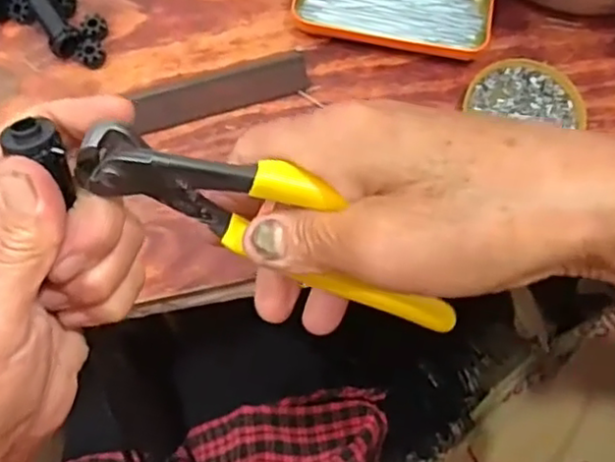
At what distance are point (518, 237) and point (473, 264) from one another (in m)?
0.014

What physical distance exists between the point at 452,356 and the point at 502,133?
1.012 metres

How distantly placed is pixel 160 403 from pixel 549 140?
0.533m

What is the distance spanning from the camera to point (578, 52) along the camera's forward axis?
0.508 m

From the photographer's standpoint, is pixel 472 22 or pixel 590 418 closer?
pixel 472 22

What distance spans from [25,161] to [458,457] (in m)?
0.967

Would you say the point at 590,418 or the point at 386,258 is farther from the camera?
the point at 590,418

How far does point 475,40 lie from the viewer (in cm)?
48.7

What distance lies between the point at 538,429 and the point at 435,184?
2.907 feet

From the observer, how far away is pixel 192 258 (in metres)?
0.435

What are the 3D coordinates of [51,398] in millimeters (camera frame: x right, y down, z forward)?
(-100, 66, 260)

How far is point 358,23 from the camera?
1.626ft

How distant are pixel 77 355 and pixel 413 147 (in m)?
0.167

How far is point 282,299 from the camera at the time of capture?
0.890ft

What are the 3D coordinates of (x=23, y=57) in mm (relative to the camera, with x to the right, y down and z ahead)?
(-209, -127, 482)

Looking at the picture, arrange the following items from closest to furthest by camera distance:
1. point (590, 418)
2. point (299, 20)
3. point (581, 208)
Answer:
point (581, 208)
point (299, 20)
point (590, 418)

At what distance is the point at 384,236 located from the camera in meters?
0.195

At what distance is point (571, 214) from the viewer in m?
0.177

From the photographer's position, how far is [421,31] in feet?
1.627

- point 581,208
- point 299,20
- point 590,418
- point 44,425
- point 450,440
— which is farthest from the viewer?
point 450,440

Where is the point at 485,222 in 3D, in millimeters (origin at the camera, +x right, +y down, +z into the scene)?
(48, -2, 182)

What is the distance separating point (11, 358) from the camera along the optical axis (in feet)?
0.724

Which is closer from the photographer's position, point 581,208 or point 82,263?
point 581,208
